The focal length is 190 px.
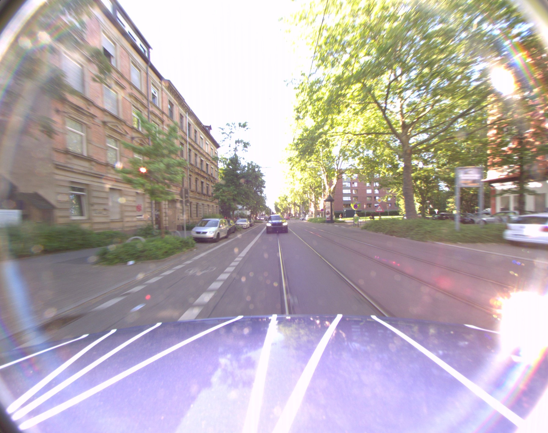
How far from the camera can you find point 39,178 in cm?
935

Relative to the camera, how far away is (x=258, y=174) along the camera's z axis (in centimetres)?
2312

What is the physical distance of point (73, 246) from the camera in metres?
8.58

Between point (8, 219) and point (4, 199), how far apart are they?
9.38 ft

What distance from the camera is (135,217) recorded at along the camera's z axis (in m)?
14.7

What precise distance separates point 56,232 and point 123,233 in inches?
223

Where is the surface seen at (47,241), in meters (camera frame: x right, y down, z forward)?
(-9.12, 0.91, 7.71)

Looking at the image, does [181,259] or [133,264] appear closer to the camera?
[133,264]

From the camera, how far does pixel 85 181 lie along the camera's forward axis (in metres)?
10.9

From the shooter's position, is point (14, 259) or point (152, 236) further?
point (152, 236)

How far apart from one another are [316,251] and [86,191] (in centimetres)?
1342

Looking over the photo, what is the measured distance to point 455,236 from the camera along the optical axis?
992 cm

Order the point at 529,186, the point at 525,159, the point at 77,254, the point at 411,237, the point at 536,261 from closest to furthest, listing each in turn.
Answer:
the point at 536,261 < the point at 77,254 < the point at 411,237 < the point at 525,159 < the point at 529,186

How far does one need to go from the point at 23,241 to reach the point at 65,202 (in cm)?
380

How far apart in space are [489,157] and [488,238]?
1180 centimetres

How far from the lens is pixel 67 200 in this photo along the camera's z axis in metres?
9.96

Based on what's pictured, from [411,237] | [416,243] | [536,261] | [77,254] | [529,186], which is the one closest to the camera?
[536,261]

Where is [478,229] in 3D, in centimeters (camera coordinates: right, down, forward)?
(1072, 55, 1016)

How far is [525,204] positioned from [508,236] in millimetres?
15529

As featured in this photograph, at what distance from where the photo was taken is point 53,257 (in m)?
7.89

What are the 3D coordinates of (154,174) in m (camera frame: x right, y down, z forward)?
(-4.74, -1.72, 7.58)

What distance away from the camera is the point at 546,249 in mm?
8119

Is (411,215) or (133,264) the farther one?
(411,215)
